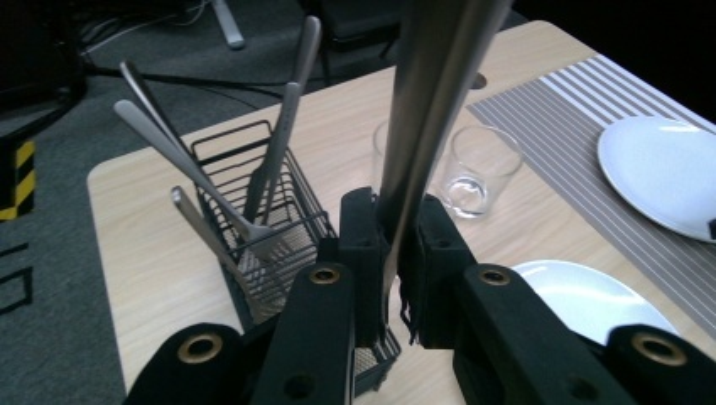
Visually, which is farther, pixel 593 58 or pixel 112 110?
pixel 112 110

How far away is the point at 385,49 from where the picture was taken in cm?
164.1

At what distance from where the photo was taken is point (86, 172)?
1.238 meters

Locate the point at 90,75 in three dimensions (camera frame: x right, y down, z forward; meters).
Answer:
(-1.114, -0.532, 1.524)

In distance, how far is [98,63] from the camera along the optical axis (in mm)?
1588

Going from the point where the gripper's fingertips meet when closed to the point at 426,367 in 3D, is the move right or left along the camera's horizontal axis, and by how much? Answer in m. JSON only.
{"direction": "right", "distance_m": 0.054}

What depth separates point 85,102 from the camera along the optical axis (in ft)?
4.720

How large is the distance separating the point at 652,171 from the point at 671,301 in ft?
0.590

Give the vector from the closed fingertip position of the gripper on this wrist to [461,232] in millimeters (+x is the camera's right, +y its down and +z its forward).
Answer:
(111, 28, 305)

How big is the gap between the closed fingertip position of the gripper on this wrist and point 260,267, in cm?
22.9

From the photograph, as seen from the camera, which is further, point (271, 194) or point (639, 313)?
point (639, 313)

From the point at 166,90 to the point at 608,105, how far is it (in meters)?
1.532

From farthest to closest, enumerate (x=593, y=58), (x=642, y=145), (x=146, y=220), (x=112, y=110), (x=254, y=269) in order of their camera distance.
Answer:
(x=112, y=110), (x=593, y=58), (x=642, y=145), (x=146, y=220), (x=254, y=269)

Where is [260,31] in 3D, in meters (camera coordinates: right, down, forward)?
(-0.457, -0.824, 1.760)

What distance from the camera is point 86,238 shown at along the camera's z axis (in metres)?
1.094

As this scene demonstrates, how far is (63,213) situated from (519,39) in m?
1.349

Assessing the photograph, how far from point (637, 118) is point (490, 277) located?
0.587 meters

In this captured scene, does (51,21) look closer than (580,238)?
No

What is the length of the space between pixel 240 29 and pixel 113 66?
584 mm

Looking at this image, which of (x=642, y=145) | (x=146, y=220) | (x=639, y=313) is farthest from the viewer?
(x=642, y=145)

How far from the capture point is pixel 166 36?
5.642 ft

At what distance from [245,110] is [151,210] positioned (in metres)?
1.105

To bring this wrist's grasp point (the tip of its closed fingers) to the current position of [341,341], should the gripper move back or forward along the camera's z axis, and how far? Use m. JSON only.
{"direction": "back", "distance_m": 0.056}

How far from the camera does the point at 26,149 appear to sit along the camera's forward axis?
1.287 meters

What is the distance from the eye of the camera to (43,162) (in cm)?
125.7

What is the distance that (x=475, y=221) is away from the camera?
426 mm

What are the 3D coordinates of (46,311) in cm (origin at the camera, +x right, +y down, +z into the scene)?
(-82.5, 29.4, 96.9)
